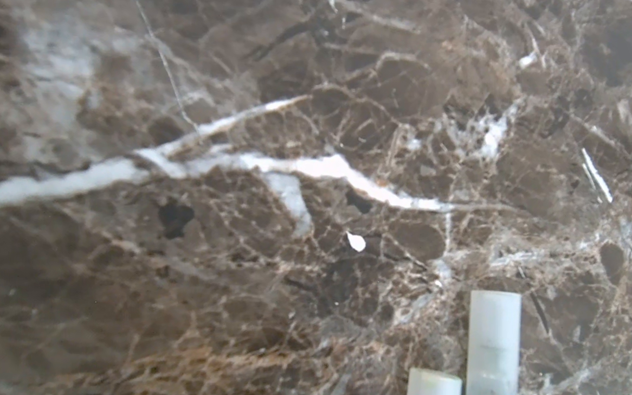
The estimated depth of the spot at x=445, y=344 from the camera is 0.111 metres.
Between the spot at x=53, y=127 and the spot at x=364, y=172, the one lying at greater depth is the spot at x=364, y=172.
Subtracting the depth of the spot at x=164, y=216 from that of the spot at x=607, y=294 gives 0.044 metres.
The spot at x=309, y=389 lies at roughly 0.096 metres from the camera.
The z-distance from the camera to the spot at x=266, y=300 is 0.098 metres.
